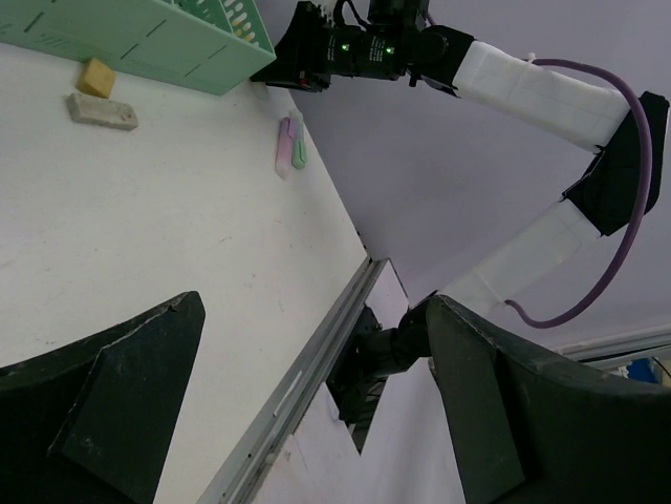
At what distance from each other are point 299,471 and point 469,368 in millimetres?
357

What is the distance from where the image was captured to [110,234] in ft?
1.03

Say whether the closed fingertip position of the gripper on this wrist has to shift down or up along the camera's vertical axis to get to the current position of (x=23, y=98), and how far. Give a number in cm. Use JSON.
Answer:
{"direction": "up", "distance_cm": 12.8}

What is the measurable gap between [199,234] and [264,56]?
21.7cm

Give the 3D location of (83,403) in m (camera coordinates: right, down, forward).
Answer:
(-0.048, 0.029, 0.080)

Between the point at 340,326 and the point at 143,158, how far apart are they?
1.111 feet

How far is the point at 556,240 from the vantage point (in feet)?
1.46

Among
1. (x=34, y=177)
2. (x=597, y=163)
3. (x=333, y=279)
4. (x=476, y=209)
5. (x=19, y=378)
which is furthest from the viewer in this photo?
(x=476, y=209)

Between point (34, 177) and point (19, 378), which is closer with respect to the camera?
point (19, 378)

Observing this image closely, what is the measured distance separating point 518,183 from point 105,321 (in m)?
0.67

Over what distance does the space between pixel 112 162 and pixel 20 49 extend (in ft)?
0.31

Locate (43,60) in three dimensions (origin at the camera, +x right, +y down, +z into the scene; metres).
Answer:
(-0.217, -0.149, 0.311)

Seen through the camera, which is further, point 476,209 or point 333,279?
point 476,209

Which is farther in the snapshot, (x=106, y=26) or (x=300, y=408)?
(x=300, y=408)

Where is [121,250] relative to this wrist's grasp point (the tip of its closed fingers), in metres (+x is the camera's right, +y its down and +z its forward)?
(-0.154, -0.021, 0.167)

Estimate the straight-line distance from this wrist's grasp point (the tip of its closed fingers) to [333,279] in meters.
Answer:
0.47

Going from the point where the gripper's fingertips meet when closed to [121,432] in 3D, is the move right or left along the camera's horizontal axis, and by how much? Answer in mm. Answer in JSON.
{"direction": "left", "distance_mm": 42}

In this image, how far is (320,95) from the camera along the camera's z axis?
755mm

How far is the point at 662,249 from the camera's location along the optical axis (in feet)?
2.21

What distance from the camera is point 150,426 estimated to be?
109 millimetres

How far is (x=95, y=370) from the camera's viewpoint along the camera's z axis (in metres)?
0.08

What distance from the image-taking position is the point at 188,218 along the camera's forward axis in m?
0.39

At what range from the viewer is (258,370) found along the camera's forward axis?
407 millimetres

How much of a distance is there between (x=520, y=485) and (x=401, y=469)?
0.60 metres

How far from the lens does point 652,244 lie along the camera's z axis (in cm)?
67.4

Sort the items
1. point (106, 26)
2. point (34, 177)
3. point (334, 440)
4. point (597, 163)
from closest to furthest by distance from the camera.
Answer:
1. point (34, 177)
2. point (106, 26)
3. point (597, 163)
4. point (334, 440)

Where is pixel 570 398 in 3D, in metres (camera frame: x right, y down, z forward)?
(0.036, 0.021, 0.061)
